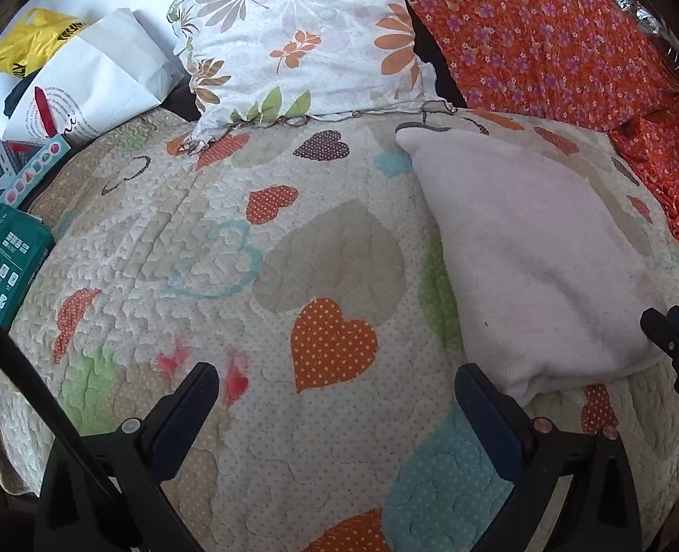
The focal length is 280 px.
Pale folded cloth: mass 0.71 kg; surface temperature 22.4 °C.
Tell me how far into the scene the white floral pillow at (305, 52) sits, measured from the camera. I'd say 319mm.
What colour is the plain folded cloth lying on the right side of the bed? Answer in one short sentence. The folded cloth is pale pink.
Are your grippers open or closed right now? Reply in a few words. They are open.
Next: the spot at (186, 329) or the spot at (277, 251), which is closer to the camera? Closer: the spot at (186, 329)
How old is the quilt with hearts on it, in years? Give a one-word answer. Unknown
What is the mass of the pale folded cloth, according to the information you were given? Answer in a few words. 0.71 kg
